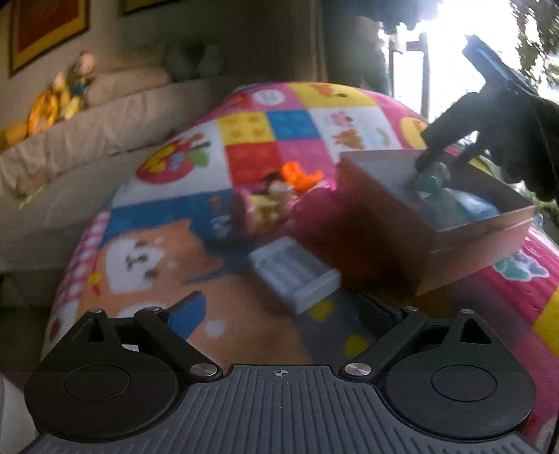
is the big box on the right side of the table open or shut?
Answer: open at the top
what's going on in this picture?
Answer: a black gripper is held over a table with a colourful patchwork cloth, where there's a small pale box, a few bright items and a larger box that another black gripper is reaching into.
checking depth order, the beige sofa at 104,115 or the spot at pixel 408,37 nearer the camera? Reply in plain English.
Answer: Should be the beige sofa at 104,115.
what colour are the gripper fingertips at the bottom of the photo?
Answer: black
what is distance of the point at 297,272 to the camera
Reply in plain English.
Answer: The point at 297,272 sits about 22.5 centimetres away.
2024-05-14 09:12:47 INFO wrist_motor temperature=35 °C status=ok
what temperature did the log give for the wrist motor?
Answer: the log gave the wrist motor temperature as 35 °c.
